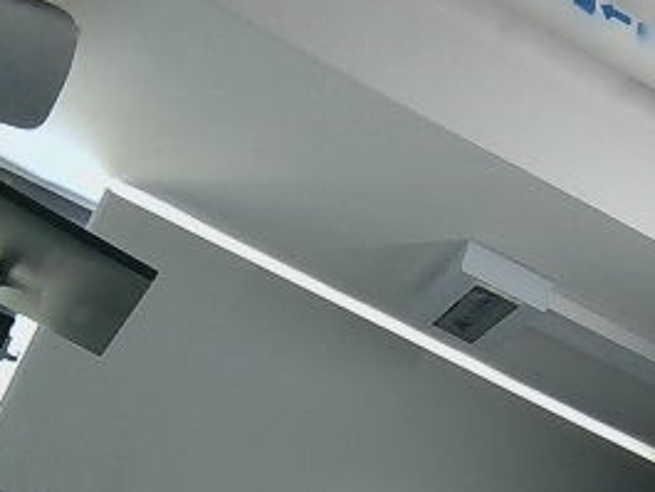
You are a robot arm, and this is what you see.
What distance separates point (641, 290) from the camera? Maybe 2.76 m.
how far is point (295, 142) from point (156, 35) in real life The distance is about 0.39 m.
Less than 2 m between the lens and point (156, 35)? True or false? false
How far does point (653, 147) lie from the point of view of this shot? Maybe 2.71 m.
